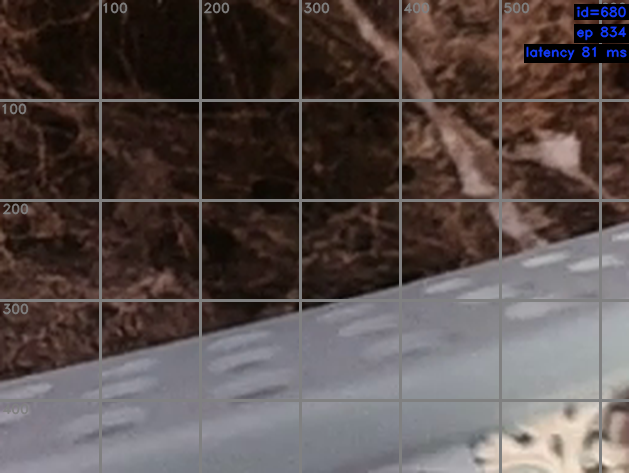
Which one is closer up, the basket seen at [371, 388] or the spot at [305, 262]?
the basket seen at [371, 388]
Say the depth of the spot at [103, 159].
12.6 centimetres
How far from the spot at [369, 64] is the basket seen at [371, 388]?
8.9 centimetres
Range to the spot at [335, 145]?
13.2 centimetres
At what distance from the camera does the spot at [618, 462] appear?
14.0 centimetres
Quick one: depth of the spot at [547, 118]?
13.7 centimetres
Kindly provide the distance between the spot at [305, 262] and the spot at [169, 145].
2.8 centimetres
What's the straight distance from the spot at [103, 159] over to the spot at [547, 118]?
7.3 centimetres
